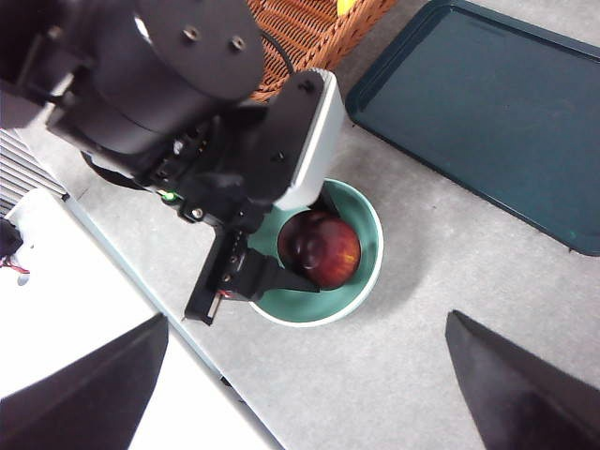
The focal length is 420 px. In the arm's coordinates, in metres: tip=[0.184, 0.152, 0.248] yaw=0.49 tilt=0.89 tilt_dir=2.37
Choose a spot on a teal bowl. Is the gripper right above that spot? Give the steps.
Teal bowl: at (292, 308)
Where the gripper would land: (414, 392)
Offset right in the image: about -0.079 m
Offset up in the image: about 0.057 m
Image right, in the arm's axes = (cos(yaw), sin(yaw)) = (cos(0.49), sin(0.49)) = (0.882, 0.471)
Image up, in the arm's axes = (-sin(yaw), cos(yaw)) = (-0.471, 0.882)
Move = offset right * image right + offset up * image up = -0.079 * (0.882, 0.471) + 0.057 * (-0.471, 0.882) = (-0.097, 0.013) m
New position = tip + move = (0.184, 0.152) + (-0.097, 0.013) = (0.087, 0.165) m
Length of the move = sqrt((-0.097)^2 + 0.013^2) = 0.098 m
Lined up (within 0.02 m)? 0.098 >= 0.02, so no
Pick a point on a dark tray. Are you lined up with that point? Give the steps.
Dark tray: at (488, 96)
Where the gripper would land: (414, 392)
Offset right in the image: about 0.092 m
Offset up in the image: about 0.243 m
Image right, in the arm's axes = (cos(yaw), sin(yaw)) = (cos(0.49), sin(0.49)) = (0.882, 0.471)
Image up, in the arm's axes = (-sin(yaw), cos(yaw)) = (-0.471, 0.882)
Move = offset right * image right + offset up * image up = 0.092 * (0.882, 0.471) + 0.243 * (-0.471, 0.882) = (-0.033, 0.258) m
New position = tip + move = (0.184, 0.152) + (-0.033, 0.258) = (0.151, 0.410) m
Length of the move = sqrt((-0.033)^2 + 0.258^2) = 0.260 m
Lined up (within 0.02 m)? 0.260 >= 0.02, so no
